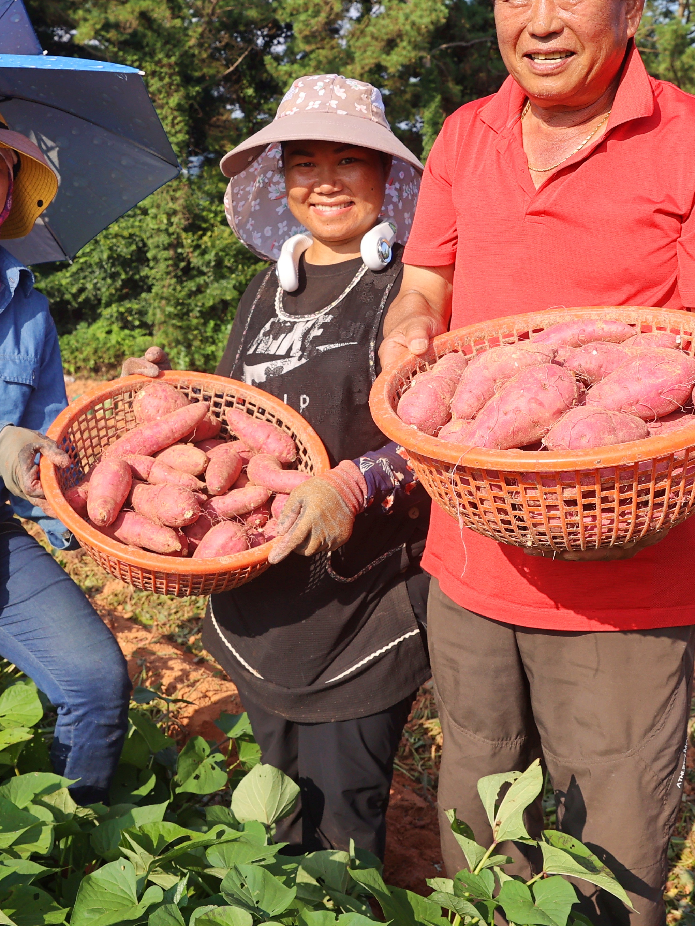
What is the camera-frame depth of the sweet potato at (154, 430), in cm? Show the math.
Opposite edges: (105, 454), (209, 407)
Physical size across the line of sight ≈ 25.5 cm
Size in the image = √((209 - 105)² + (454 - 407)²) = 114 px
Focal length ≈ 1010 px
Depth = focal length × physical size / size in the image = 1010 × 25.5 / 114 = 225.9 cm
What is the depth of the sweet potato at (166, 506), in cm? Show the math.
Opposite edges: (132, 493), (201, 512)
Physical size across the line of sight ≈ 14.8 cm
Size in the image = √((201 - 132)² + (512 - 493)²) = 72 px
Depth = focal length × physical size / size in the image = 1010 × 14.8 / 72 = 207.6 cm
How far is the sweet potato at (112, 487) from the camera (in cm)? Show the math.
Opposite edges: (120, 455), (93, 526)
Physical size across the line of sight ≈ 15.7 cm
Size in the image = √((120 - 93)² + (526 - 455)²) = 76 px
Depth = focal length × physical size / size in the image = 1010 × 15.7 / 76 = 208.6 cm
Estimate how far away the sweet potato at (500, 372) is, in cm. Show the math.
Opposite edges: (451, 415), (539, 352)
Physical size across the line of sight ≈ 18.1 cm
Size in the image = √((539 - 451)² + (415 - 352)²) = 108 px
Depth = focal length × physical size / size in the image = 1010 × 18.1 / 108 = 169.3 cm
